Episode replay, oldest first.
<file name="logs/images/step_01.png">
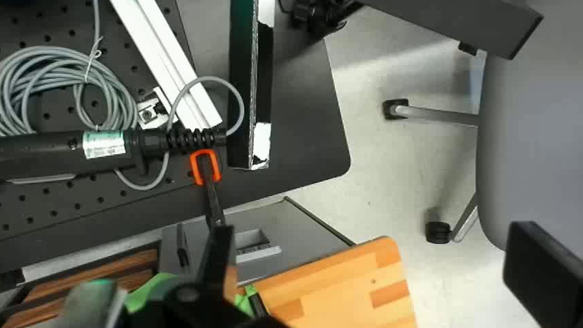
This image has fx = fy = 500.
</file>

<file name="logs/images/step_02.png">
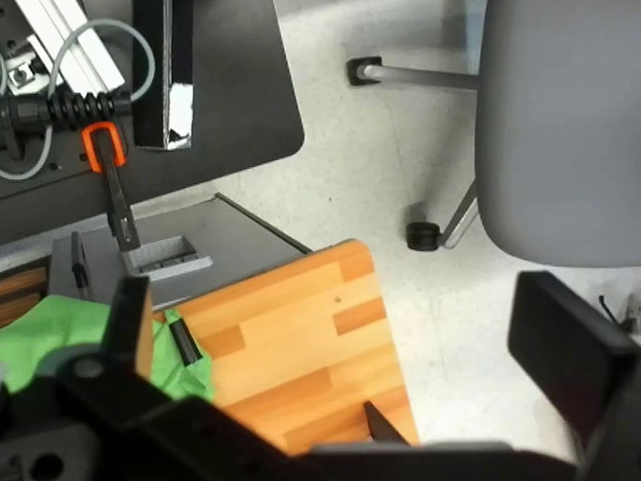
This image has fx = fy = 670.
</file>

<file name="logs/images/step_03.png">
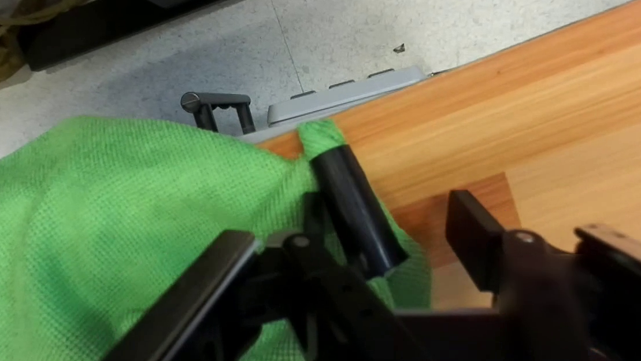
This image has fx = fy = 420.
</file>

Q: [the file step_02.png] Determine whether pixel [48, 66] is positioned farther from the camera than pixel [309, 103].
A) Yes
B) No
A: B
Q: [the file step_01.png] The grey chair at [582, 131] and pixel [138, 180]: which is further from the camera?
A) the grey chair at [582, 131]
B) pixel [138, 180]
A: A
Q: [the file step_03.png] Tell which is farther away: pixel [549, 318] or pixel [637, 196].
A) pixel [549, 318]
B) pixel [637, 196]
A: B
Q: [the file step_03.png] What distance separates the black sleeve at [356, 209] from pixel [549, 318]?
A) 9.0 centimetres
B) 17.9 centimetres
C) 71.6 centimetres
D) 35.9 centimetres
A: A
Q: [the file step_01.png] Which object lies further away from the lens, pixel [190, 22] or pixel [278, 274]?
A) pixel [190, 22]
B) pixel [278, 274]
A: B
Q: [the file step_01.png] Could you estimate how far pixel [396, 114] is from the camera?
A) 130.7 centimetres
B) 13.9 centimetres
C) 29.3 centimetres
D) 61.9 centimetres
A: A
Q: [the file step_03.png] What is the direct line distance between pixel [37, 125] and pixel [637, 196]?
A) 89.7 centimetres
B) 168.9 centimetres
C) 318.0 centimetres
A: A
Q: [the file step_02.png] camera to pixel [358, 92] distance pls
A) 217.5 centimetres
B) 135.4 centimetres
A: B
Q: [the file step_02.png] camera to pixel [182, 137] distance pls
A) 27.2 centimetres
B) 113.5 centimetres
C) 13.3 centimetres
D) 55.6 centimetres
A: D
